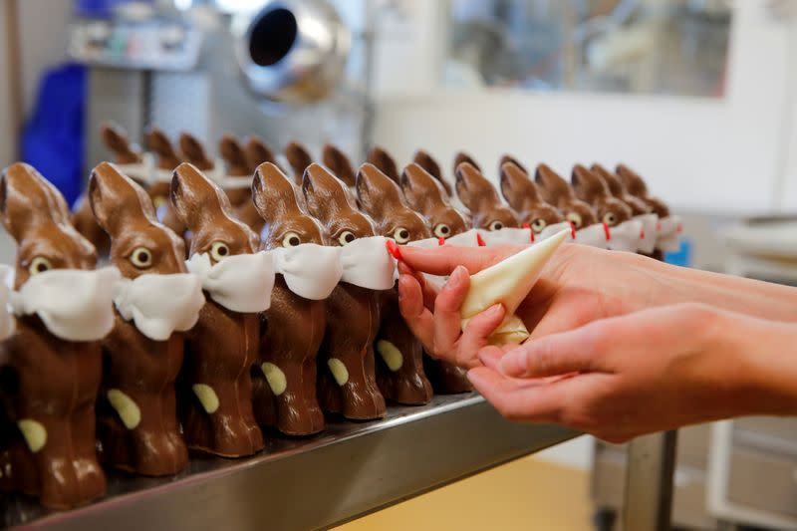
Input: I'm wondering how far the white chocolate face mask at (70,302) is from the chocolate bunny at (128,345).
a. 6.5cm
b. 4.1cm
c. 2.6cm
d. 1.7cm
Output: a
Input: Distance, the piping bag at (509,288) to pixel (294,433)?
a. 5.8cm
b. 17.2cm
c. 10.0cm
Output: b
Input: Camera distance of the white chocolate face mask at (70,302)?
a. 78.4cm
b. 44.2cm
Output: a
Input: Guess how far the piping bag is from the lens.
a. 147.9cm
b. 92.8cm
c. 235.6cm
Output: b
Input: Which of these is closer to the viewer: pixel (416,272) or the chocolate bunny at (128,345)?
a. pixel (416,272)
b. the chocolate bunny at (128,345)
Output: b
